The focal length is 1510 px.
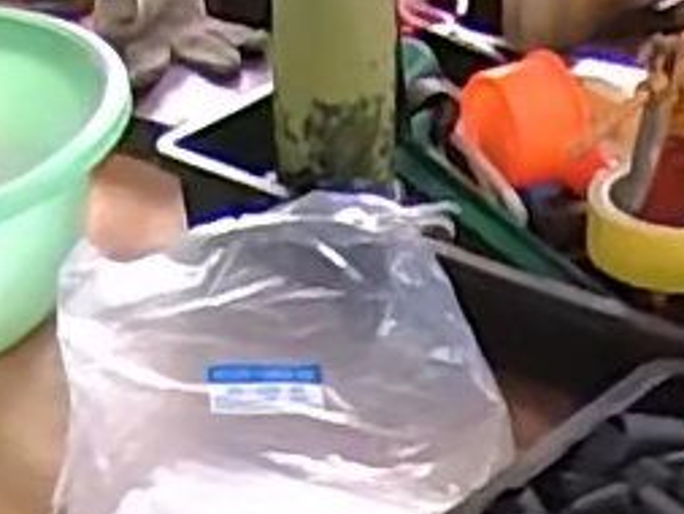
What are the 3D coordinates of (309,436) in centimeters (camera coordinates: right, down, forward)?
(-1.4, 7.9, 66.6)

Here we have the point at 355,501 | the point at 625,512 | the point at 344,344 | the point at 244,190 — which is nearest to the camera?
the point at 625,512

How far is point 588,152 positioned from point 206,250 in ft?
0.991

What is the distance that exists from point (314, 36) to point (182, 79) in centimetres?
23.7

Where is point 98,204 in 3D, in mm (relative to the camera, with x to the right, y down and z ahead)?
(-157, -34, 969)

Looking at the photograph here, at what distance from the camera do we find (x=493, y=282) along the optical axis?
734 millimetres

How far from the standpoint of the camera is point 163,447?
66.8 centimetres

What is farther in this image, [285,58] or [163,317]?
[285,58]

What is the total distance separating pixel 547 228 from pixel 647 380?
0.211 m

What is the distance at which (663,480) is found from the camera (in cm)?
58.9

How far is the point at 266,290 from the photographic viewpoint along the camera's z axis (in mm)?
710

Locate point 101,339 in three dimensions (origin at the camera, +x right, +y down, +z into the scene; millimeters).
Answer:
(-114, 39, 709)

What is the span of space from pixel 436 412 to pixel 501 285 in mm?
83

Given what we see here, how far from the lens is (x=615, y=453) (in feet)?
1.978

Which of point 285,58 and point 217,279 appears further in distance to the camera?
point 285,58

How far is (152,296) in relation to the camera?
722 millimetres

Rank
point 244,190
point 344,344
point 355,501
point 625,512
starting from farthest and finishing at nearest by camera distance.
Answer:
point 244,190 > point 344,344 > point 355,501 > point 625,512

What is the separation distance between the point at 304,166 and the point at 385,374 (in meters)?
0.176

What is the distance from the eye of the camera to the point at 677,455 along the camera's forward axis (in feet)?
1.972

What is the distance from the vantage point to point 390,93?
2.713ft

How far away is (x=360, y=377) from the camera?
691 millimetres

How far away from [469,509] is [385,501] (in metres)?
0.063
